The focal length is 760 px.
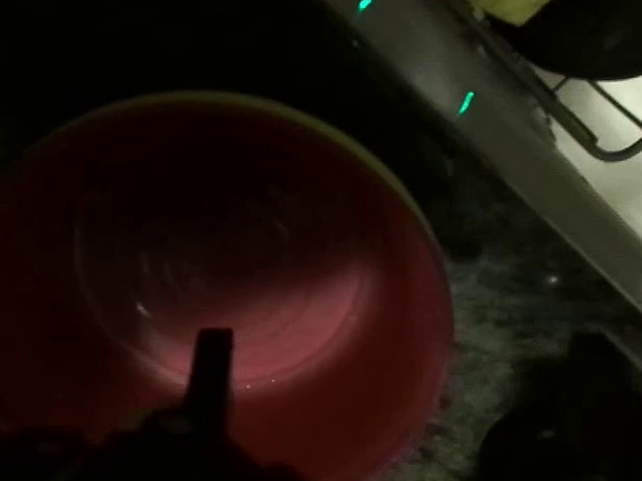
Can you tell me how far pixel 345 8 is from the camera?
0.711ft

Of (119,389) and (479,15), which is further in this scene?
(479,15)

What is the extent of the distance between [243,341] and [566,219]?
0.106 meters

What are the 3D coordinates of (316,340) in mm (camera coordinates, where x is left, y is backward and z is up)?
(2, -230, -30)

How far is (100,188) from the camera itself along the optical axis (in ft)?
0.659

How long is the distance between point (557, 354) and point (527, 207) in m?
0.052

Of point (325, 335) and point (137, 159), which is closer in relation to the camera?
point (137, 159)

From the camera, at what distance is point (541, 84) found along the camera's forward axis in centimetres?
29.9

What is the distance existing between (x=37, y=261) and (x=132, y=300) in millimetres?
33

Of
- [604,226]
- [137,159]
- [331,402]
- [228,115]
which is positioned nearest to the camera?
[228,115]

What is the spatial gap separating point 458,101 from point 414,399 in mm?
94

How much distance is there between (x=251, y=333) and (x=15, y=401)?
7.2cm

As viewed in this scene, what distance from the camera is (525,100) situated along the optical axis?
0.931 ft

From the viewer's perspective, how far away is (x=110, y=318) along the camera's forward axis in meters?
0.218

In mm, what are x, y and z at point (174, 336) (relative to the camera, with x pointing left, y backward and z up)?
(44, -226, -29)

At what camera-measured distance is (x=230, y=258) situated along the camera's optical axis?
0.217 m

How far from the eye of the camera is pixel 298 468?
0.217 meters

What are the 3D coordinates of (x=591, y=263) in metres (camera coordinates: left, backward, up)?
(-0.082, -0.239, -0.007)

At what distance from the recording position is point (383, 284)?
209 millimetres

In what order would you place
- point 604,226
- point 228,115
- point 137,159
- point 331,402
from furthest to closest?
point 604,226, point 331,402, point 137,159, point 228,115

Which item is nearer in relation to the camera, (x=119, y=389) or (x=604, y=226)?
(x=119, y=389)

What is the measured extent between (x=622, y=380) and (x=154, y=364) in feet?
0.444

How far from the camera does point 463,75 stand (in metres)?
0.246
